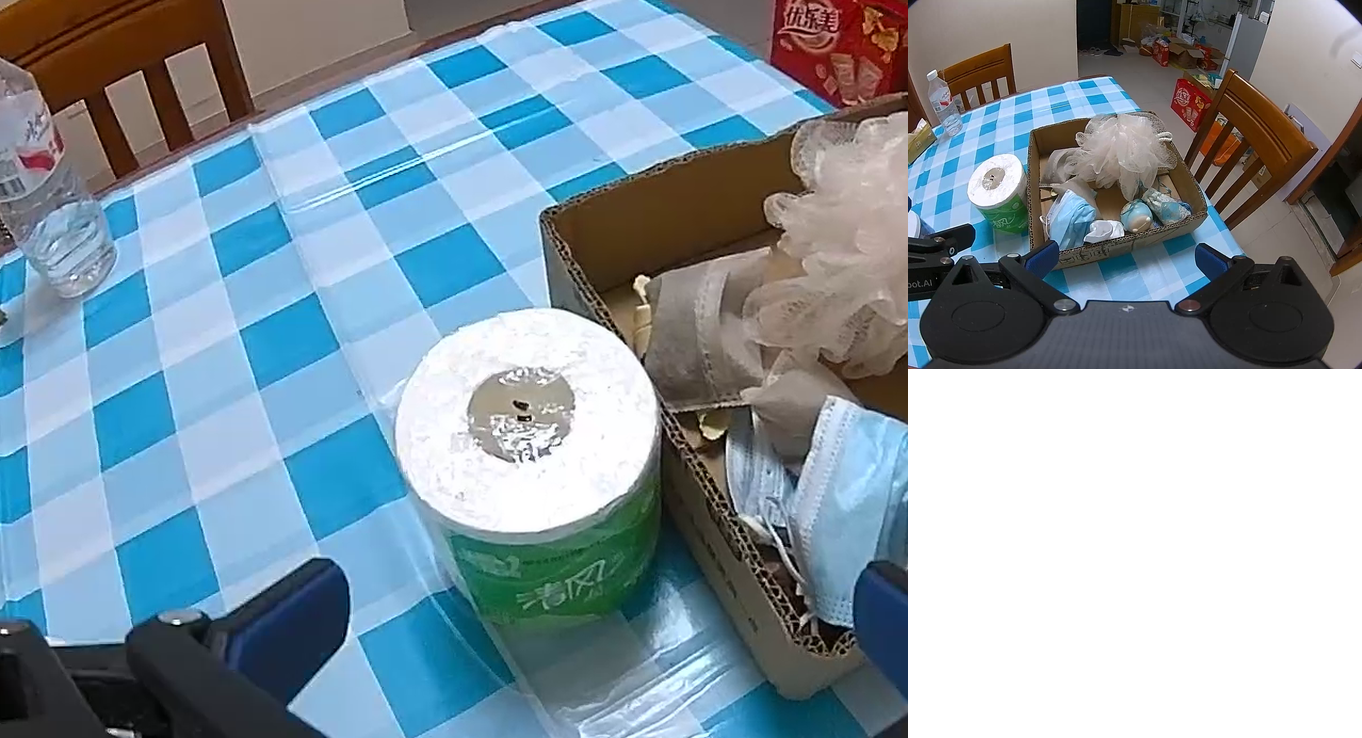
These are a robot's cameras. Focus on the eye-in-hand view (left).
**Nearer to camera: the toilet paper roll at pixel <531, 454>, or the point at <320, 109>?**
toilet paper roll at pixel <531, 454>

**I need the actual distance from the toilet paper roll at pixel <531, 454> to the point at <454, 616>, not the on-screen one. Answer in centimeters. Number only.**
11.3

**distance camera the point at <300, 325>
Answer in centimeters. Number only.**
48.9

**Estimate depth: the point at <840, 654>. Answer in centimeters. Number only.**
23.3

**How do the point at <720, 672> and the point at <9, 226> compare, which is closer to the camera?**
point at <720, 672>

